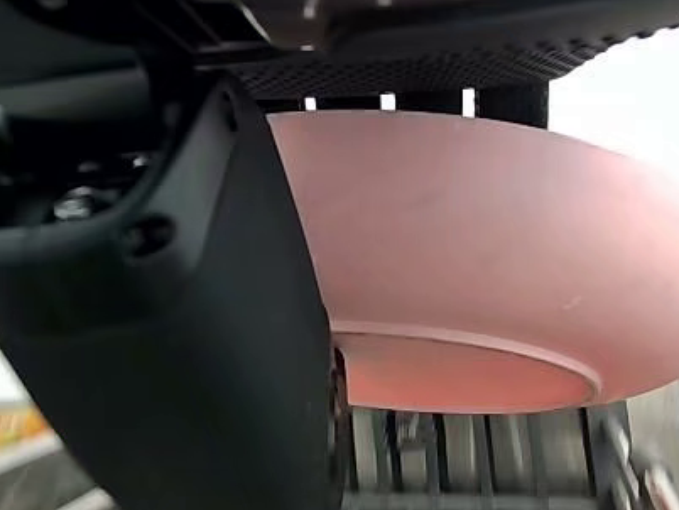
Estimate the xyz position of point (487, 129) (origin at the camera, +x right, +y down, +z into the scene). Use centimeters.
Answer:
(2.5, -2.1, 8.2)

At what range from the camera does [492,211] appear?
0.268 ft

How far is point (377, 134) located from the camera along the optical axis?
83mm

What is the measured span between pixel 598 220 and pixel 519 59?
3.2 cm

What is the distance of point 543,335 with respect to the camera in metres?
0.09

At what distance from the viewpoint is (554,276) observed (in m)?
0.08

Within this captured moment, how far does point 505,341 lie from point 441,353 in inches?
0.89

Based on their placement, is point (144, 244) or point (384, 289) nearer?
point (144, 244)

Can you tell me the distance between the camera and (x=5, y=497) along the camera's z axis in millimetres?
273

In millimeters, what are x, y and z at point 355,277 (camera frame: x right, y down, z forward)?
(3, 4, 85)

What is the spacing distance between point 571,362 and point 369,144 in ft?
0.19

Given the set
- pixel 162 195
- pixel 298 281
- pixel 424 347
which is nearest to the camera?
pixel 162 195

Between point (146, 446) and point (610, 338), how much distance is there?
7.9 centimetres

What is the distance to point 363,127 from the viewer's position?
8.3 centimetres

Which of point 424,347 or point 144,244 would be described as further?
point 424,347

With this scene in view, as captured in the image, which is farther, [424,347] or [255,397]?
[424,347]

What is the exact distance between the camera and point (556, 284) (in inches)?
3.32

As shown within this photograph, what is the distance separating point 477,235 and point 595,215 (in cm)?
2.2

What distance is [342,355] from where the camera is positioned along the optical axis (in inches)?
4.15

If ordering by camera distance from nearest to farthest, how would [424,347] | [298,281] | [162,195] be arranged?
[162,195]
[298,281]
[424,347]

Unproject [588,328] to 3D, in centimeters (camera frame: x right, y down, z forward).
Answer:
(4.6, 1.4, 8.9)

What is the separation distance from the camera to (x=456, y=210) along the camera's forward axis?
0.08 m
